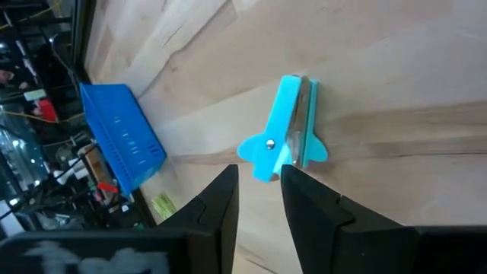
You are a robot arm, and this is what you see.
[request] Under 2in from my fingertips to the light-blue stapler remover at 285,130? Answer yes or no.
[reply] yes
